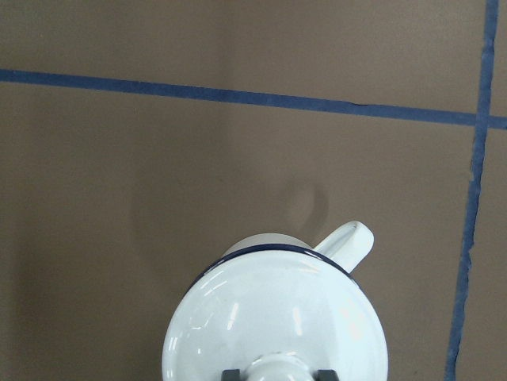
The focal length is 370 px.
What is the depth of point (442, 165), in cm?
28.8
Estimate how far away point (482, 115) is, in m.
0.286
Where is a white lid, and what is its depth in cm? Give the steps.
Pixel: (278, 317)
Edge pixels: (173, 315), (376, 315)
Span in pixels = 376 - 173 = 203 px
Actual span ≈ 9.3 cm
Distance = focal length · actual span / span in pixels = 370 · 9.3 / 203 = 17.0 cm
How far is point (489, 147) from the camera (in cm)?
28.6
